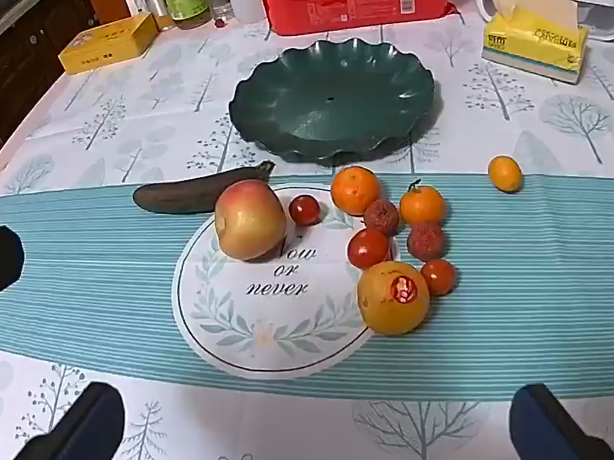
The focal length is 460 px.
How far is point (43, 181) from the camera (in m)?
0.551
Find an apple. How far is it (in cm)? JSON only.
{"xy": [250, 218], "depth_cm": 36.9}
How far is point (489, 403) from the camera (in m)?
0.299
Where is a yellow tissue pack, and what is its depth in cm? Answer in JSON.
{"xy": [534, 31], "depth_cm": 48.8}
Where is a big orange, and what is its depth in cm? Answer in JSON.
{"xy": [354, 187], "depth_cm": 39.9}
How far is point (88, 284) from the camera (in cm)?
42.3
